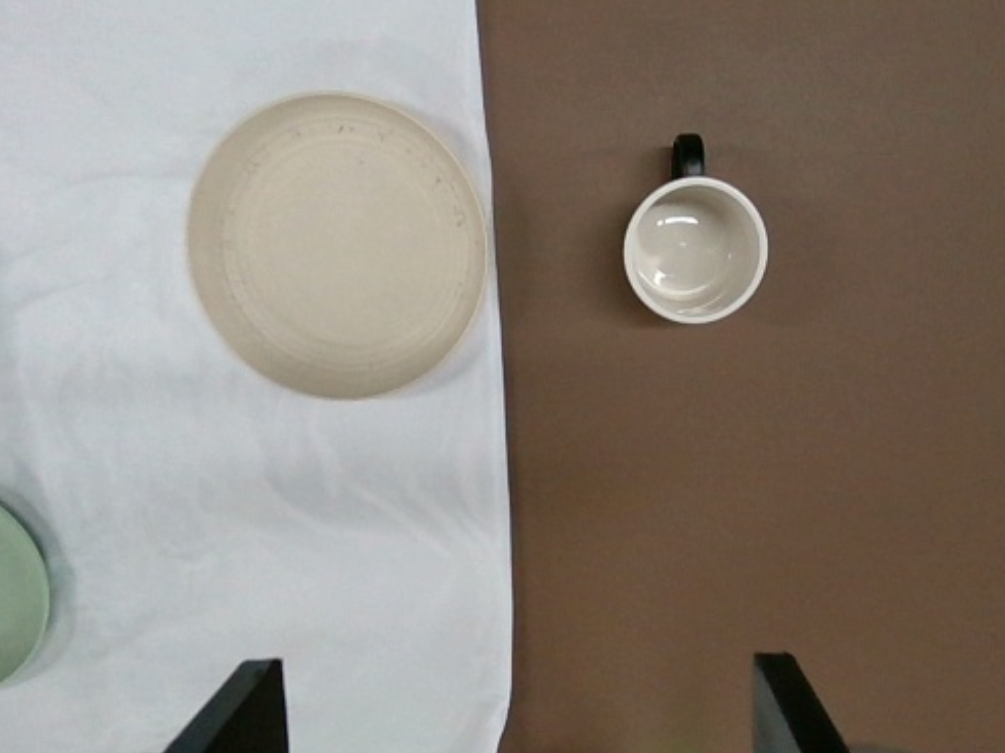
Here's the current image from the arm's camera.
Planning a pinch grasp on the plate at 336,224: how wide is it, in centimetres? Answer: 22.4
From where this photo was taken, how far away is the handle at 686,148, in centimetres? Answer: 55.2
